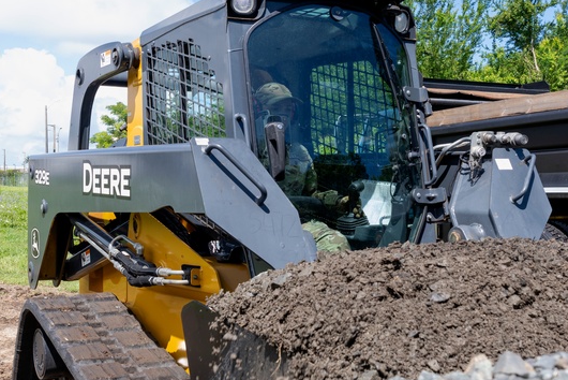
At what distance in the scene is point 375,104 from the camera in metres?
4.42

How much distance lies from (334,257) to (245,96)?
94 cm

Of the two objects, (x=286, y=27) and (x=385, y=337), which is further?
(x=286, y=27)

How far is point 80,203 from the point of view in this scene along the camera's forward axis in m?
4.80

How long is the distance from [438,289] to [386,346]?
0.36 metres

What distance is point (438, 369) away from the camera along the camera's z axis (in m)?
2.69

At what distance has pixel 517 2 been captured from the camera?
2279 cm

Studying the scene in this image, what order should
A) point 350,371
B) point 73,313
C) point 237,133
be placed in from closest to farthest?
point 350,371 → point 237,133 → point 73,313

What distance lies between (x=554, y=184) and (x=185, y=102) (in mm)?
4555

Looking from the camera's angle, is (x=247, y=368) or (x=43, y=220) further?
(x=43, y=220)

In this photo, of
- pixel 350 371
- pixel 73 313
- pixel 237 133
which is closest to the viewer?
pixel 350 371

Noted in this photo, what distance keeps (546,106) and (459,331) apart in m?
5.72

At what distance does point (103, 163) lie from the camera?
446 cm

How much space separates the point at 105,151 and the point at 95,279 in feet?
4.50

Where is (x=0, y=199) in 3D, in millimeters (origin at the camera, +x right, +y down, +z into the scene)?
(-10780, 362, 33189)

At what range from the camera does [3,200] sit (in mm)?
31857

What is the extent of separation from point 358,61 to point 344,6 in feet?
0.90

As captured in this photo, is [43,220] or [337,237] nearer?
[337,237]

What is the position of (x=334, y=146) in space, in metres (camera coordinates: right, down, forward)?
(0.25, -0.21, 4.18)

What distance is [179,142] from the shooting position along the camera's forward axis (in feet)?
14.3

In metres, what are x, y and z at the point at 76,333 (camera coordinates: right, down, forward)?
(-1.07, 0.74, 4.45)

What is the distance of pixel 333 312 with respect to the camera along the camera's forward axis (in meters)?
2.95

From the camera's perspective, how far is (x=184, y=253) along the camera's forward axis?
4272mm
